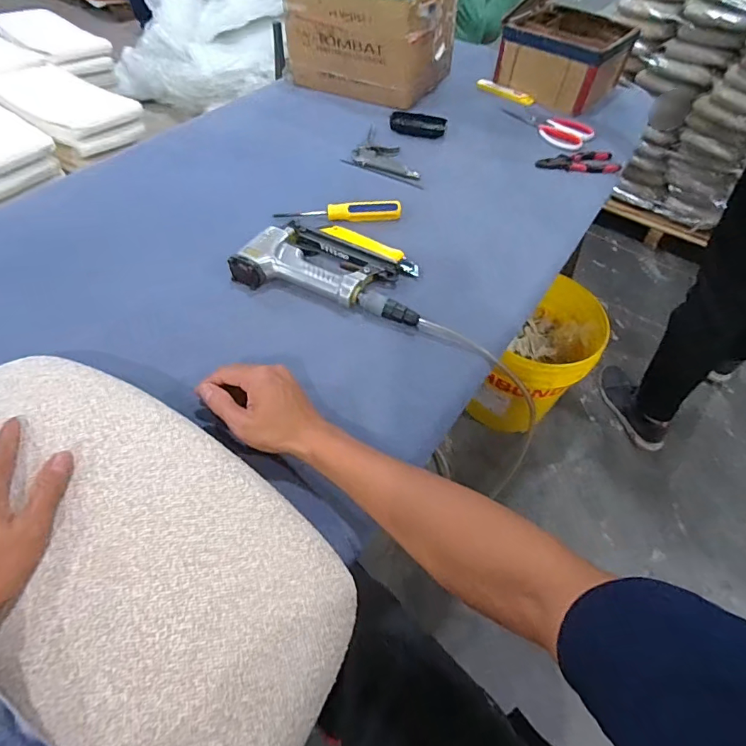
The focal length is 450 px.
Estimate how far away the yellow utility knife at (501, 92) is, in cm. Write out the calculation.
Edges: (476, 82), (534, 103)
True span parallel to the image plane ~ 13.7 cm
Span in the image = sqrt((534 - 476)**2 + (103 - 82)**2) = 62 px
Depth = focal length * true span / span in the image = 450 * 13.7 / 62 = 99.4 cm
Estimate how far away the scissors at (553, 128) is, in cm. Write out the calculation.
Edges: (504, 112), (593, 130)
True span parallel to the image plane ~ 18.2 cm
Span in the image = sqrt((593 - 504)**2 + (130 - 112)**2) = 91 px
Depth = focal length * true span / span in the image = 450 * 18.2 / 91 = 90.0 cm
